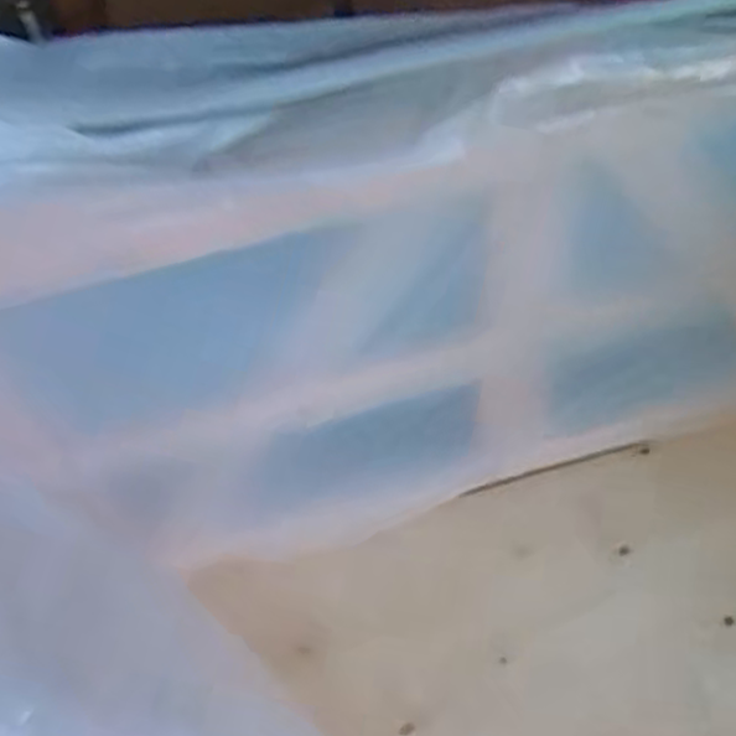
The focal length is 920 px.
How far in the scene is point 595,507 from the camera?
1.146 metres

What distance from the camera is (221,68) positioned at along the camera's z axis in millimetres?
645

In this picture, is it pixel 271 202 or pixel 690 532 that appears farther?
pixel 690 532

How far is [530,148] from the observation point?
66.5 centimetres

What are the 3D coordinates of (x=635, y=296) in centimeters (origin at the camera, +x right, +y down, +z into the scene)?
(27.6, -7.4, 92.7)

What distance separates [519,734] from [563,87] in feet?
2.363

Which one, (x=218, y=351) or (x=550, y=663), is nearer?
(x=218, y=351)

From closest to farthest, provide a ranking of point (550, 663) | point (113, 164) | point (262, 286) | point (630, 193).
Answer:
point (113, 164) → point (262, 286) → point (630, 193) → point (550, 663)

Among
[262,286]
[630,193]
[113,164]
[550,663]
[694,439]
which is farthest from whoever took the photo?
[694,439]

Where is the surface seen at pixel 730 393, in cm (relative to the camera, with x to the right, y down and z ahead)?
(45.1, 3.2, 111.2)

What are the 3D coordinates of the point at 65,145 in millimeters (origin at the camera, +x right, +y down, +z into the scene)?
(-194, -144, 610)

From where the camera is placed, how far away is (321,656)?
107.4cm

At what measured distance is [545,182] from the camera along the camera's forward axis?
71.7cm

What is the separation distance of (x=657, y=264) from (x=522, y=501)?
1.265 feet

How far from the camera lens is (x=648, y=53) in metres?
0.653

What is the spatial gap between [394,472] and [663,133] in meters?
0.463

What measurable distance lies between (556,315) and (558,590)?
36.9cm

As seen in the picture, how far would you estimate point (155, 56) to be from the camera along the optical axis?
642 millimetres

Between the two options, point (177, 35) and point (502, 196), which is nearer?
point (177, 35)

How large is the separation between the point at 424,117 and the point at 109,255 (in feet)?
0.769

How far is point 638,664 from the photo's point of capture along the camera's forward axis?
40.80 inches

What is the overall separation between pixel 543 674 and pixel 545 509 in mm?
201

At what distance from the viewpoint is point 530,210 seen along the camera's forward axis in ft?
2.461
